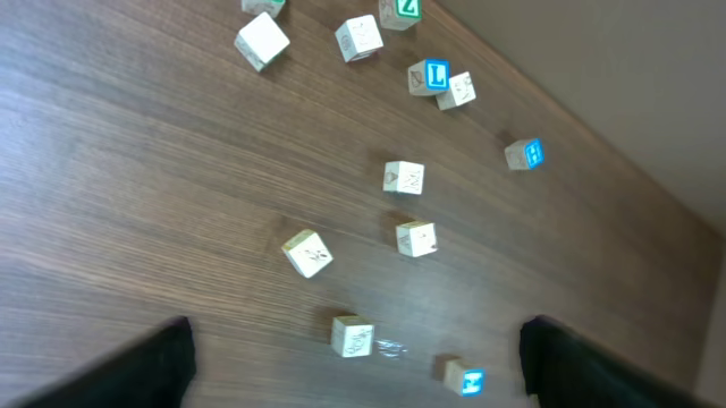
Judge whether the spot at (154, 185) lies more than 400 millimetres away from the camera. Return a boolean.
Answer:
False
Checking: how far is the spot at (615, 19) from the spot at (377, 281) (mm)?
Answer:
353
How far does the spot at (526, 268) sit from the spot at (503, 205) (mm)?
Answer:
99
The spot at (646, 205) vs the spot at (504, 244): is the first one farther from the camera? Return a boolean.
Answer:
True
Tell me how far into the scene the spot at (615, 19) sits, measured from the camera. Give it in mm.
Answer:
357
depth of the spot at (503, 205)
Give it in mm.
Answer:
473
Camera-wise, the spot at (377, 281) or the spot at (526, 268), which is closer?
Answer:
spot at (377, 281)
